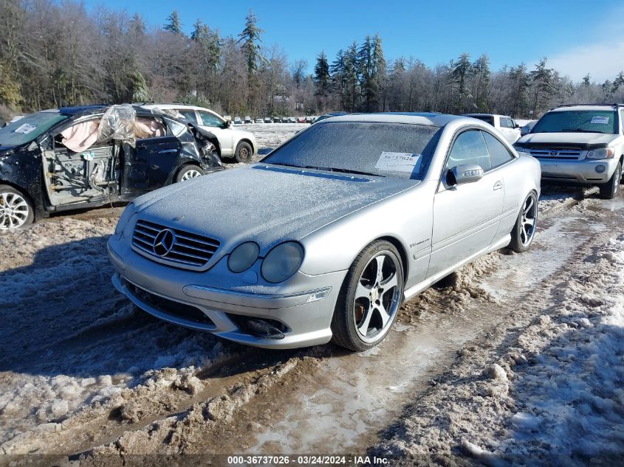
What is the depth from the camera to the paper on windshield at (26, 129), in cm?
636.3
